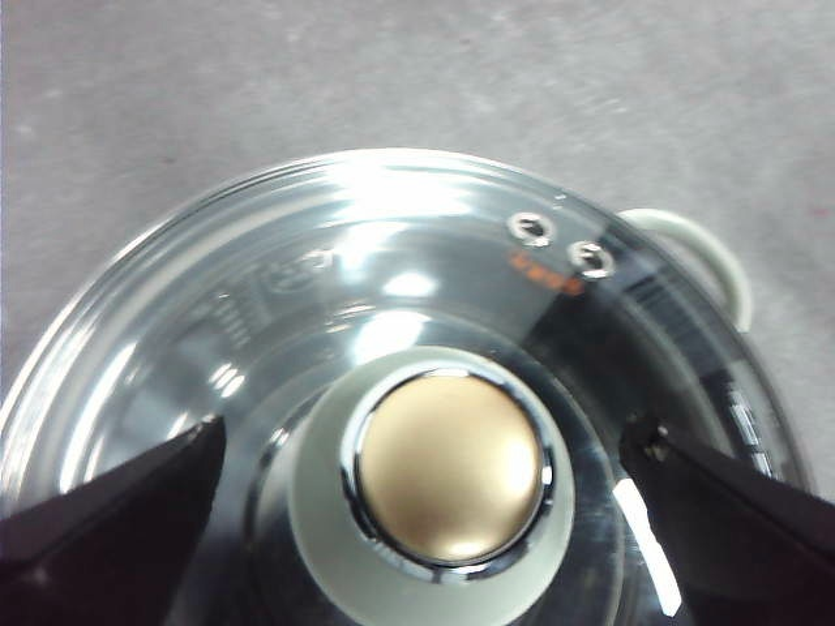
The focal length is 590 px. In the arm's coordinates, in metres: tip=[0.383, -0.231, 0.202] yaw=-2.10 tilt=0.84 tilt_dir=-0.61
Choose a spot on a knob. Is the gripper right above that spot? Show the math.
Knob: pixel (448, 489)
Spot straight below the gripper: (426, 433)
Error right in the picture ≈ 0.004 m
Error up in the picture ≈ -0.011 m
Picture right, in the arm's axes = (cos(yaw), sin(yaw)) = (cos(-2.10), sin(-2.10)) = (-0.505, -0.863)
Picture up, in the arm's axes = (-sin(yaw), cos(yaw)) = (0.863, -0.505)
Move = error right · picture right + error up · picture up = 0.004 · (-0.505, -0.863) + (-0.011) · (0.863, -0.505) = (-0.012, 0.002) m
New position = tip + move = (0.383, -0.231) + (-0.012, 0.002) = (0.371, -0.229) m
Distance to move = √((-0.012)² + 0.002²) = 0.012 m
Lined up (within 0.02 m)? 0.012 < 0.02, so yes
